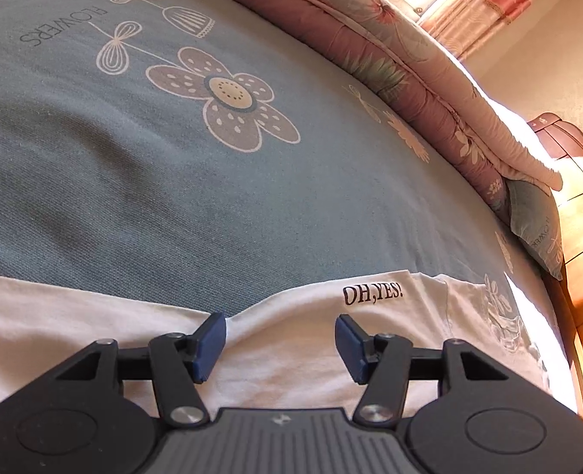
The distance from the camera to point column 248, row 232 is 0.218 m.
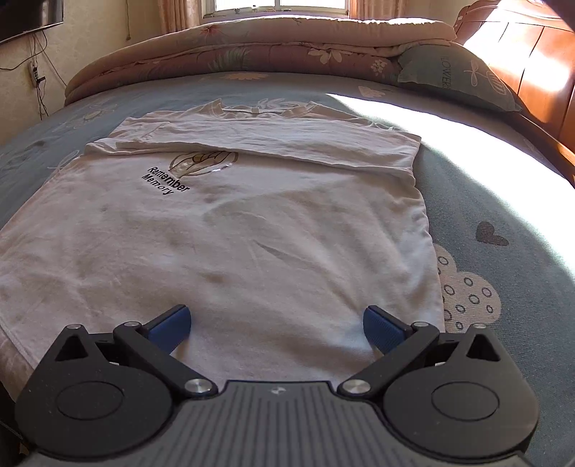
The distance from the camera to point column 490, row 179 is 0.268 m.
